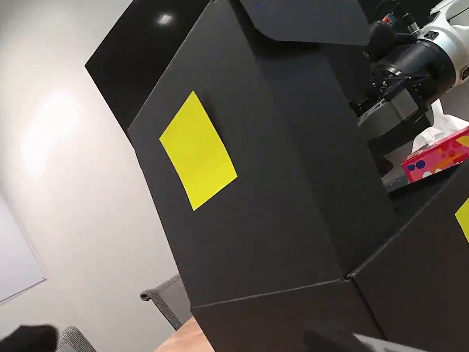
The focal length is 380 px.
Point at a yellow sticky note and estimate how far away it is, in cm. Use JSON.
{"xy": [193, 145], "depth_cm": 31.9}
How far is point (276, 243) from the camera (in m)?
0.27
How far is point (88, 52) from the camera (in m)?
1.87
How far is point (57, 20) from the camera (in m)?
1.93
